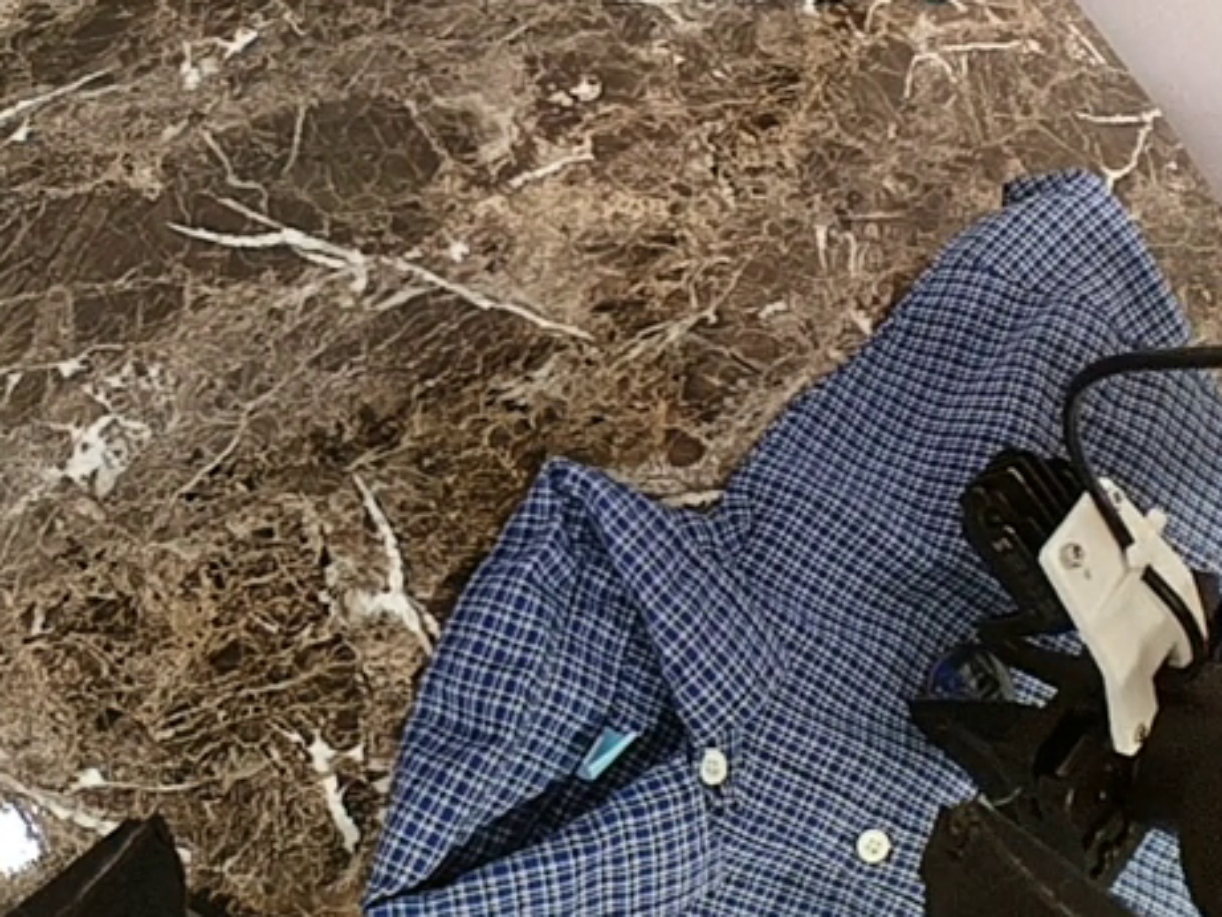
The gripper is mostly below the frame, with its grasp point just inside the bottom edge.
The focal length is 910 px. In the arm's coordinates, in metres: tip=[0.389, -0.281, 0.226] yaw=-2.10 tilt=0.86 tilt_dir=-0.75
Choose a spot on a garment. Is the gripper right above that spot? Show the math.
Garment: pixel (650, 899)
Where the gripper would land: (385, 820)
Gap right in the picture ≈ 0.085 m
Gap up in the picture ≈ -0.029 m
Picture right, in the arm's axes = (cos(yaw), sin(yaw)) = (cos(-2.10), sin(-2.10)) = (-0.505, -0.863)
Picture up, in the arm's axes = (-sin(yaw), cos(yaw)) = (0.863, -0.505)
Move = gap right × picture right + gap up × picture up = 0.085 × (-0.505, -0.863) + (-0.029) × (0.863, -0.505) = (-0.068, -0.059) m
New position = tip + move = (0.389, -0.281) + (-0.068, -0.059) = (0.321, -0.340) m
Distance to move = √((-0.068)² + (-0.059)²) = 0.090 m
Lined up (within 0.02 m)? 0.090 ≥ 0.02, so no
